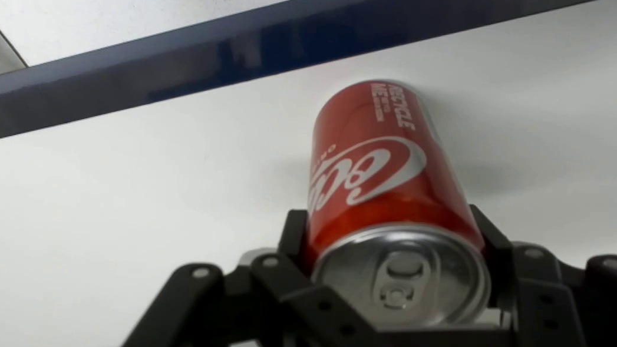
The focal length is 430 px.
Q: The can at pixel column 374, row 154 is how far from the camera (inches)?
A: About 6.0 in.
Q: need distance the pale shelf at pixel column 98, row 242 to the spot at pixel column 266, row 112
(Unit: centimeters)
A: About 14.3 cm.
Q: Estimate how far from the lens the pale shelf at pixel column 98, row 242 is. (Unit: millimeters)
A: About 263 mm.
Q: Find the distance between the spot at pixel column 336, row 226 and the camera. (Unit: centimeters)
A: About 13.3 cm.
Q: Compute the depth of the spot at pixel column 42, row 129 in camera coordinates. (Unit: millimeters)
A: About 204 mm.
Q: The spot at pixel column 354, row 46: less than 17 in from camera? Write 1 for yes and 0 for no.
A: 1
